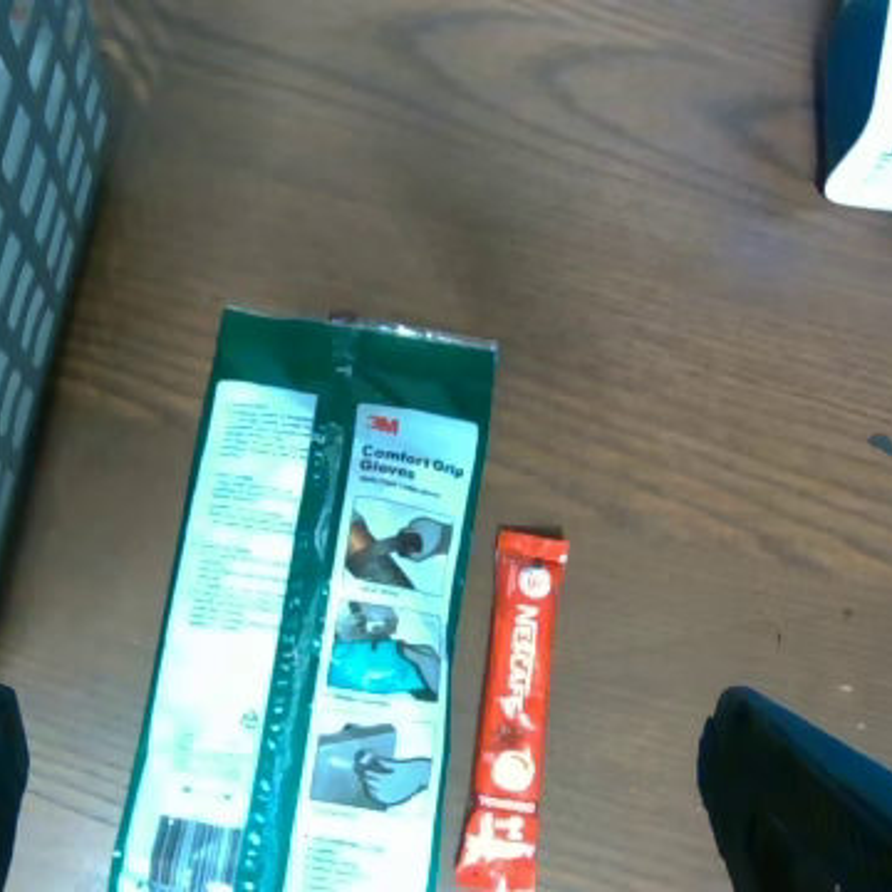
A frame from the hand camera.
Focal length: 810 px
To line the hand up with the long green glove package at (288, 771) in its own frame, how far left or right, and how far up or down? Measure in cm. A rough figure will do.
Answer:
left: 3 / down: 20
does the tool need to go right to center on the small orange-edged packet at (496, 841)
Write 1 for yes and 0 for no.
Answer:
1
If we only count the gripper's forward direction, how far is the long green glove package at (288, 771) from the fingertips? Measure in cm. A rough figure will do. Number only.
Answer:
18
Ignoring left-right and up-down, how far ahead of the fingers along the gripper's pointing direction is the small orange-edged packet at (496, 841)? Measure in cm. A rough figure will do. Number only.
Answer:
16
